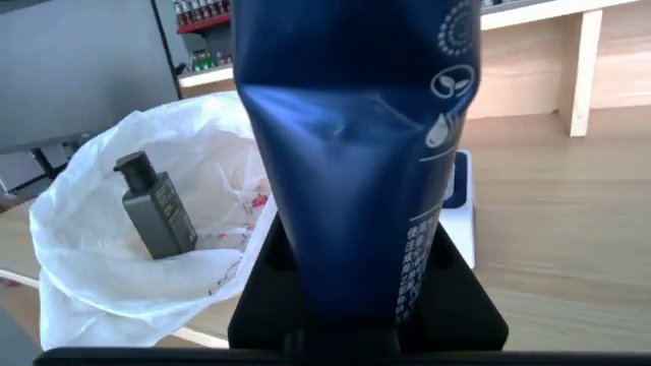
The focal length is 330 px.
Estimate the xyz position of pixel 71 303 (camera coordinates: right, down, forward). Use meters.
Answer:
(-0.228, 0.108, 0.298)

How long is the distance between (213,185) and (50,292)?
238 mm

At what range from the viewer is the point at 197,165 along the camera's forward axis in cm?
47.8

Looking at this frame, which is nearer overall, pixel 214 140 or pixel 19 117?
pixel 214 140

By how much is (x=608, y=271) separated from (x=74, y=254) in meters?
0.49

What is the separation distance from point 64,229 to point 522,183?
504 millimetres

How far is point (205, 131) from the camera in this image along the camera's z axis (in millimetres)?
447

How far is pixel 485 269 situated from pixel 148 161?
0.37 m

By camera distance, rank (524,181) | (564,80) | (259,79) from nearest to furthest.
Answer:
(259,79) → (524,181) → (564,80)

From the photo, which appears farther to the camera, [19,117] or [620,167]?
[19,117]

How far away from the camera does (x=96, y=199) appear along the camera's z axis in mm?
376

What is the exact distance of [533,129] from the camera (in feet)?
1.63

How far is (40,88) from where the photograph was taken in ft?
2.71

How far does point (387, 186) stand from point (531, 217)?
346 millimetres

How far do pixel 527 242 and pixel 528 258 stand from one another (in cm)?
2.2

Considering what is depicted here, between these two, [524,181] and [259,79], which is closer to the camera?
[259,79]

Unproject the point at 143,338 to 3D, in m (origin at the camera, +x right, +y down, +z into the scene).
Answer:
(-0.156, 0.132, 0.284)

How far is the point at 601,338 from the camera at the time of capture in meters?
0.22

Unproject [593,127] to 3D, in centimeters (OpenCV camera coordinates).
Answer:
(36.5, -7.7, 45.6)

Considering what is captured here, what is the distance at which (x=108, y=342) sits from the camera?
272mm

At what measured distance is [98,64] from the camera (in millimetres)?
756

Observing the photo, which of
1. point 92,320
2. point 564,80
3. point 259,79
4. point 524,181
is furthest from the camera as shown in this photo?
point 564,80

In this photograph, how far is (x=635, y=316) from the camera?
0.23 m
